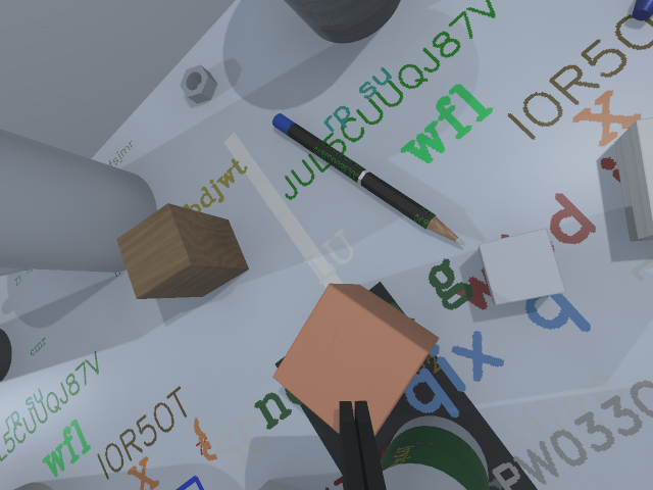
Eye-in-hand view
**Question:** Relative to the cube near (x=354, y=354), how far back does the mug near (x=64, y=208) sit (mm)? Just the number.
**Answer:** 47

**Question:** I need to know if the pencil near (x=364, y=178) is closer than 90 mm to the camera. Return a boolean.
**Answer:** false

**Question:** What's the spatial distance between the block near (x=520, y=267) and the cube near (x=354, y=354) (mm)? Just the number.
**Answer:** 76

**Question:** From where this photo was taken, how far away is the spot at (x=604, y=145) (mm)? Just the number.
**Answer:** 176

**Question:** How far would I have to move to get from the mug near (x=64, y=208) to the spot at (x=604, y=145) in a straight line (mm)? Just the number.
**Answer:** 265

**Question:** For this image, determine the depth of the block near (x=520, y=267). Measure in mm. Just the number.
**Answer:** 160

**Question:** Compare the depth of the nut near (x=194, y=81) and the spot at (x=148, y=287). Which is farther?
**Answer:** nut near (x=194, y=81)

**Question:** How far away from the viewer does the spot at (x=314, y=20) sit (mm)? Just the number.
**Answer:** 207

